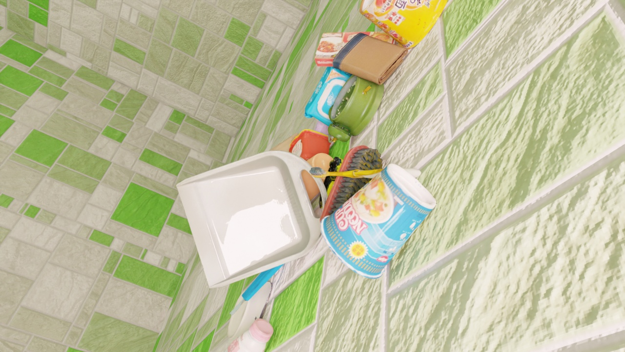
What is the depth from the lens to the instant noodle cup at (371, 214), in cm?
52.4
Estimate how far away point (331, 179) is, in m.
0.81
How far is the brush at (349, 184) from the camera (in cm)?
68.7
